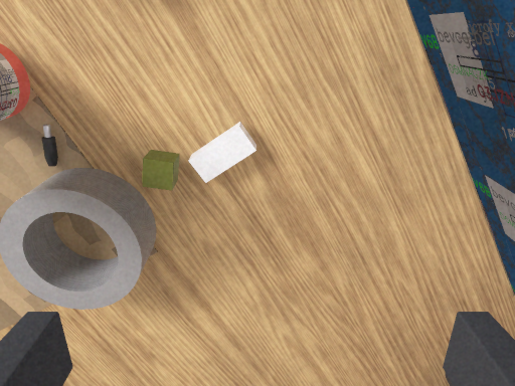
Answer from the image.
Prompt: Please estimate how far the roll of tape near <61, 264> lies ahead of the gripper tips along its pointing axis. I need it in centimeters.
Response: 20.6

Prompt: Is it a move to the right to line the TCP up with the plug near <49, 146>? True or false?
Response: False.

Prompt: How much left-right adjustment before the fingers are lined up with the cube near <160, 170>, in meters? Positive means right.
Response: -0.078

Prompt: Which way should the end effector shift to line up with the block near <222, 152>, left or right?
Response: left

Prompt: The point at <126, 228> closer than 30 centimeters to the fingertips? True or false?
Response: True.

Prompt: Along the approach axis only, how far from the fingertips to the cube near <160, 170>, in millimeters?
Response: 204

